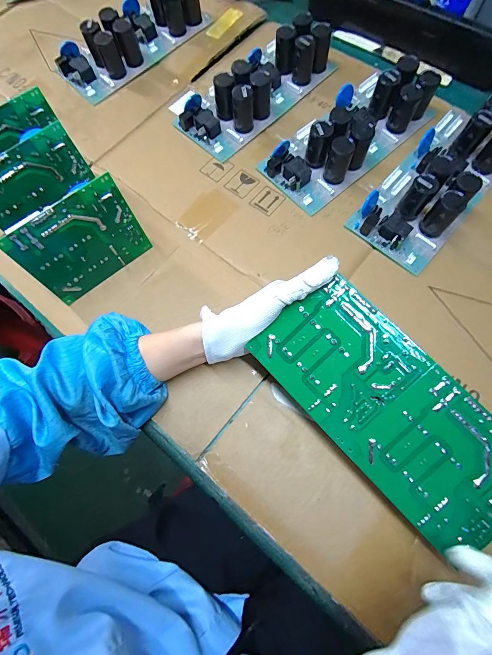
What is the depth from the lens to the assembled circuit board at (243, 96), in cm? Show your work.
Edge pixels: (188, 137), (329, 24)
Physical span across the view ≈ 27.0 cm
Span in pixels = √((329 − 188)² + (137 − 24)²) = 181 px
Focal length ≈ 330 px
Distance = focal length × physical span / span in pixels = 330 × 27.0 / 181 = 49.2 cm
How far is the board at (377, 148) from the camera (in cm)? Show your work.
Edge pixels: (304, 212), (430, 108)
Physical span across the view ≈ 22.2 cm
Span in pixels = √((430 − 304)² + (212 − 108)²) = 163 px
Distance = focal length × physical span / span in pixels = 330 × 22.2 / 163 = 44.9 cm
